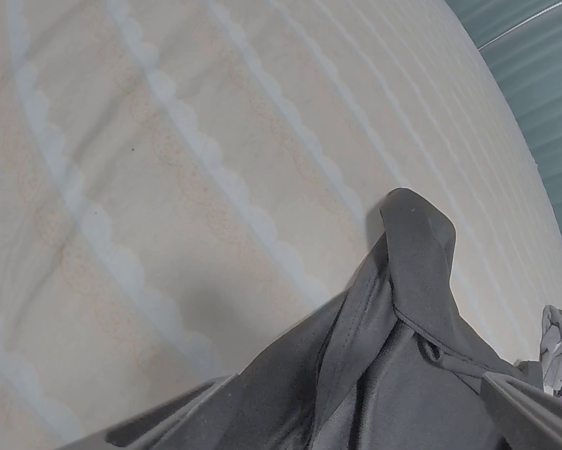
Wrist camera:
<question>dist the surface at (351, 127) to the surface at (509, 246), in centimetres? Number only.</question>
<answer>37.3</answer>
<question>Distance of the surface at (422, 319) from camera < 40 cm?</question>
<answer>Yes.</answer>
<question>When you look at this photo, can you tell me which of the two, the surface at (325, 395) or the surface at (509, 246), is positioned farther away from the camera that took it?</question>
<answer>surface at (509, 246)</answer>
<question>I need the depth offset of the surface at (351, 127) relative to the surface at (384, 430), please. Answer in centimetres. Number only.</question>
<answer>8.4</answer>
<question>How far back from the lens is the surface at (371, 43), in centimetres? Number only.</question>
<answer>30.0</answer>
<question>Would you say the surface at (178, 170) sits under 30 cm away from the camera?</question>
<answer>Yes.</answer>
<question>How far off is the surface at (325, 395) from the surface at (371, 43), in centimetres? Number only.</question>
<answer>39.0</answer>
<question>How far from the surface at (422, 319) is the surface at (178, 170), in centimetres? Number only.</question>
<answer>19.8</answer>
